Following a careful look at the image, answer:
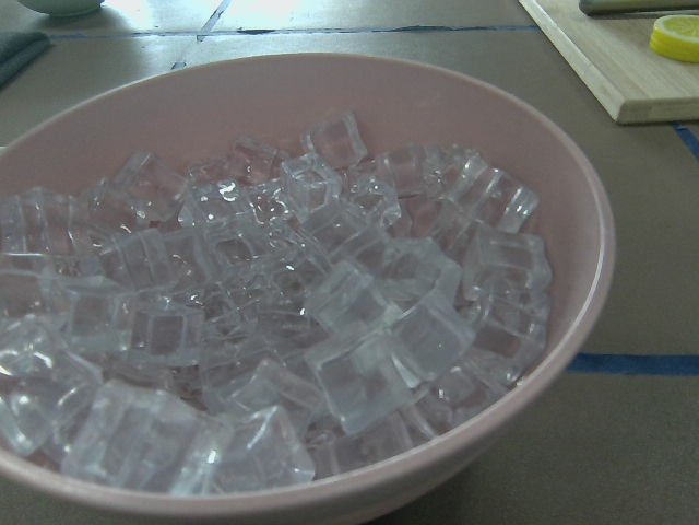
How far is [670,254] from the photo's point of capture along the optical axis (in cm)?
26.3

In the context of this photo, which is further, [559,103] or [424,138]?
[559,103]

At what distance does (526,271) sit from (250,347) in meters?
0.10

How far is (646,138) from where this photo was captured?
34.4 centimetres

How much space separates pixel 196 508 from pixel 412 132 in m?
0.18

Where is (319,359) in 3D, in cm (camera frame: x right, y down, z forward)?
(-0.9, 2.7, 14.8)

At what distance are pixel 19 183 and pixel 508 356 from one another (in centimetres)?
17.7

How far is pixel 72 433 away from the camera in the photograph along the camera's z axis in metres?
0.11

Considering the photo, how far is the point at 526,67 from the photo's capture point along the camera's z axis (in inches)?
17.01

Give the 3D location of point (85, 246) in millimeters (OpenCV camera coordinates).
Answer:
(-96, -7, 185)

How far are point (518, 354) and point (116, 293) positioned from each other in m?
0.13

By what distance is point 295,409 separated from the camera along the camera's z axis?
145 millimetres

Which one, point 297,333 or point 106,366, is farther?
point 297,333

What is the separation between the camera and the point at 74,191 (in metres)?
0.20

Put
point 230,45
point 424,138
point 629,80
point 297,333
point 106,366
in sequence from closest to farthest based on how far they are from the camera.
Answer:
point 106,366
point 297,333
point 424,138
point 629,80
point 230,45

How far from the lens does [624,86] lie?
0.36 metres

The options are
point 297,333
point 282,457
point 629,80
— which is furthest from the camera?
point 629,80

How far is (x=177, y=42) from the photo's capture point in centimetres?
51.2

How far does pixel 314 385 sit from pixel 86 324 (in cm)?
7.0

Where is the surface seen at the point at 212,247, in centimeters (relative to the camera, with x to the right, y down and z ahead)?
(-5.5, -0.7, 20.2)

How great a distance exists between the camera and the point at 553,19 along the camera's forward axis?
0.46 m

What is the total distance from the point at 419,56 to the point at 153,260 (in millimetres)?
356

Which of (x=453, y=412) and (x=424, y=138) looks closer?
(x=453, y=412)
